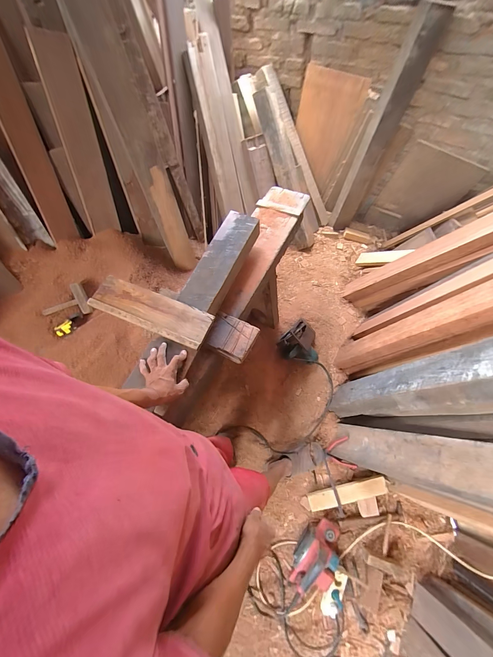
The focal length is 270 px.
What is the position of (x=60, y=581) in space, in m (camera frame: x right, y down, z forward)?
(-0.116, 0.157, 0.165)

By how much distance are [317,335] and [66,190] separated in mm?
1286

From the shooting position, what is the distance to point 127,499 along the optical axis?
249 mm

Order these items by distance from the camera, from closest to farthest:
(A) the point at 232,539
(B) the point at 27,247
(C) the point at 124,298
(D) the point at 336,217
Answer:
(A) the point at 232,539 → (C) the point at 124,298 → (B) the point at 27,247 → (D) the point at 336,217

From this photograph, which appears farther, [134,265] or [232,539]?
[134,265]

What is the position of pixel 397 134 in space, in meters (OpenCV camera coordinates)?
(0.792, -1.016, 1.390)

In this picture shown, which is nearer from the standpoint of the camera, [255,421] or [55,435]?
[55,435]

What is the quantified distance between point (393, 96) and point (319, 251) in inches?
30.19

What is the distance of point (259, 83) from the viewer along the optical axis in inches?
49.62

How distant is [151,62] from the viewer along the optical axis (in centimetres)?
86.5

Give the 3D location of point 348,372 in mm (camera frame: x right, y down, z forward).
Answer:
(520, 225, 1354)

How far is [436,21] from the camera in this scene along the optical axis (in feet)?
3.479

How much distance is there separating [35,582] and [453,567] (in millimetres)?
1527

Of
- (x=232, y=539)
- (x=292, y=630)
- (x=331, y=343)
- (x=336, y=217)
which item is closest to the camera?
(x=232, y=539)

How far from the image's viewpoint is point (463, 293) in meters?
0.836

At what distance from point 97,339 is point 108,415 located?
0.707 meters

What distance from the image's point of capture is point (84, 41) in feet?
2.229

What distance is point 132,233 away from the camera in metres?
1.153

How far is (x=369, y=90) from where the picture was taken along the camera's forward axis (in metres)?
1.315

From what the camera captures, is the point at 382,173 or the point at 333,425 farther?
the point at 382,173

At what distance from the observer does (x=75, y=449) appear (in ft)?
0.794

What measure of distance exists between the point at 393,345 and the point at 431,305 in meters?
0.194

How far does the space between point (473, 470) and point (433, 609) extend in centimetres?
65.8
